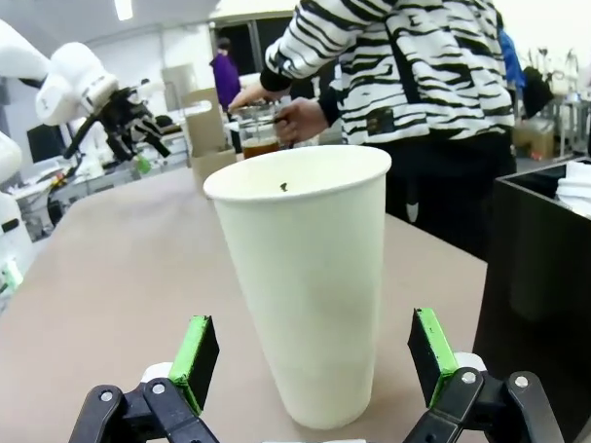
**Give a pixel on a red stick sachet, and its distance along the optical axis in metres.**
not in frame

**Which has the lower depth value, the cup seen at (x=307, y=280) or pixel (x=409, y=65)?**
the cup seen at (x=307, y=280)

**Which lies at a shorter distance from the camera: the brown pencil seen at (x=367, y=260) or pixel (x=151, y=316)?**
brown pencil not visible

